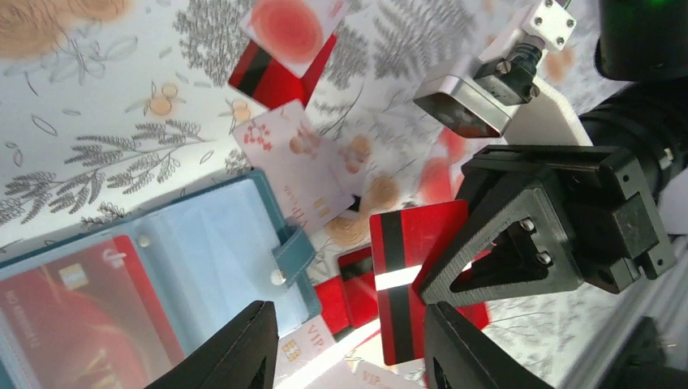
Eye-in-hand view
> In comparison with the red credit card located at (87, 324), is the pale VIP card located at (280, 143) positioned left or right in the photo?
right
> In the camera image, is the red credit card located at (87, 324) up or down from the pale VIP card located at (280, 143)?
down
